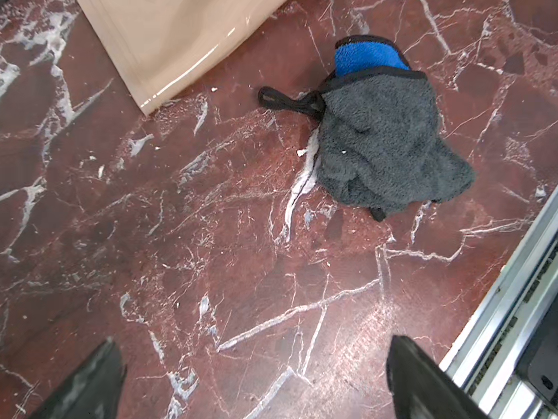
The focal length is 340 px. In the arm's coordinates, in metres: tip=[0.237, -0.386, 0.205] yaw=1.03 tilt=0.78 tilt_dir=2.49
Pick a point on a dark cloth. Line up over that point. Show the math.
Dark cloth: pixel (384, 138)
Going straight down, the gripper lands at: (228, 301)
Error right in the picture ≈ 0.109 m
Error up in the picture ≈ 0.110 m
Picture right, in the arm's axes = (cos(yaw), sin(yaw)) = (cos(1.03), sin(1.03)) = (0.515, 0.857)
Picture up, in the arm's axes = (-sin(yaw), cos(yaw)) = (-0.857, 0.515)
Move = error right × picture right + error up × picture up = 0.109 × (0.515, 0.857) + 0.110 × (-0.857, 0.515) = (-0.038, 0.150) m
Goal = tip + move = (0.237, -0.386) + (-0.038, 0.150) = (0.199, -0.236) m
Distance to move = √((-0.038)² + 0.150²) = 0.155 m
Lined up already (within 0.02 m)? 0.155 ≥ 0.02, so no
